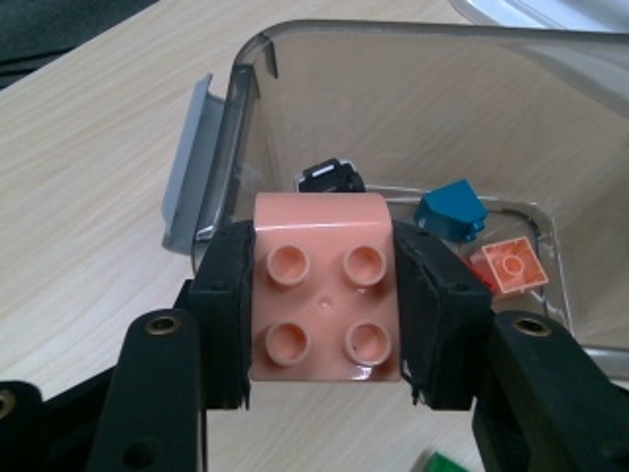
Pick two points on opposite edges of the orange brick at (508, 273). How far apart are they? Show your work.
True size ~ 3.2 cm
Edges: (498, 242), (514, 291)
Size in the image = sqrt((514 - 498)**2 + (291 - 242)**2) = 52 px
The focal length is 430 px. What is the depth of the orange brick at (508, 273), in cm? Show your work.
Distance = focal length * true size / size in the image = 430 * 3.2 / 52 = 26.5 cm
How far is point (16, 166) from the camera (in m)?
0.346
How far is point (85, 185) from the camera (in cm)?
33.4
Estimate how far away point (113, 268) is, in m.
0.304
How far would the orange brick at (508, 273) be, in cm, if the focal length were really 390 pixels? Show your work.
Distance = focal length * true size / size in the image = 390 * 3.2 / 52 = 24.0 cm
